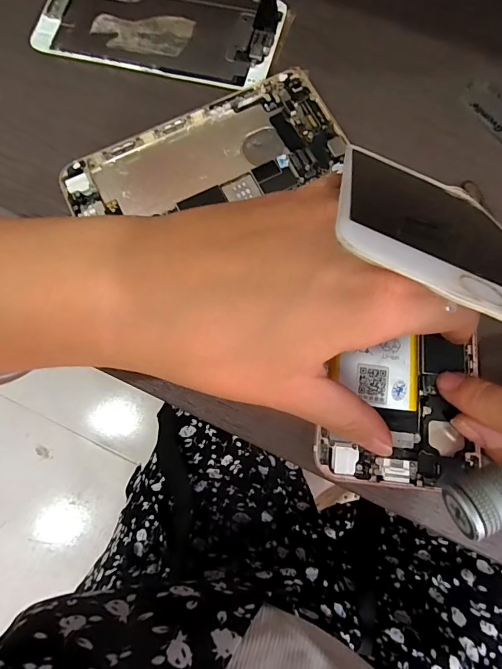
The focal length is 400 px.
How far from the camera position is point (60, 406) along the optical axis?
1.07m

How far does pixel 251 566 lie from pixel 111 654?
9.84 inches

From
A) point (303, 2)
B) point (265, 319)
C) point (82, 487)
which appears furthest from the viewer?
point (82, 487)

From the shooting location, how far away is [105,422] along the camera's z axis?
1050 mm

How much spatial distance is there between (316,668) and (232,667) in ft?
0.17

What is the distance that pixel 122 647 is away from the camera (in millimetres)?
196

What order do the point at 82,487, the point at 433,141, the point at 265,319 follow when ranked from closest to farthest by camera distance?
the point at 265,319
the point at 433,141
the point at 82,487

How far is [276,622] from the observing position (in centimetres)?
23.0

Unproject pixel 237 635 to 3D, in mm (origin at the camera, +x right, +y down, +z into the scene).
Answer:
(-7, 153, 209)

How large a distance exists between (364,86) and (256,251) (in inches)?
6.16

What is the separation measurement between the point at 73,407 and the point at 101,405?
7.0 cm

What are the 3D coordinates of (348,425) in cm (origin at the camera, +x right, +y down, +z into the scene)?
(3.6, 3.3, 14.5)

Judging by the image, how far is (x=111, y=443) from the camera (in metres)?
1.04

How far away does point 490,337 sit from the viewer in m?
0.17

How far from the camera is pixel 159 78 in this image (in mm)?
213

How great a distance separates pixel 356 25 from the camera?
218 millimetres

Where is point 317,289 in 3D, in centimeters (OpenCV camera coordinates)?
(1.8, -1.2, 10.6)

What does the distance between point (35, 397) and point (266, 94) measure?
1075 millimetres

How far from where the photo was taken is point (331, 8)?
0.22 metres

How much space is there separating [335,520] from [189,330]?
454mm

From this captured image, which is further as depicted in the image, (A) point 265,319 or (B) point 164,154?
(B) point 164,154

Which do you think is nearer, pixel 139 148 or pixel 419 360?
pixel 419 360

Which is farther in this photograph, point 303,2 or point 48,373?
point 48,373
